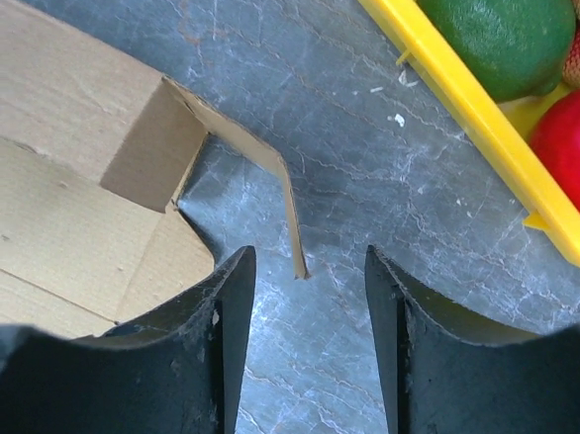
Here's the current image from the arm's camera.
- Right or left: which way to slide the gripper toward the box at pixel (102,134)? Reply in plain English.
- Horizontally, the box at pixel (102,134) is offset from the gripper to the left.
- Distance from the jaw tips to the box at pixel (102,134) along the approach axis (mm)? Reply in plain English.
- The along-axis distance from the fingertips to the box at pixel (102,134) works out to 33 mm.
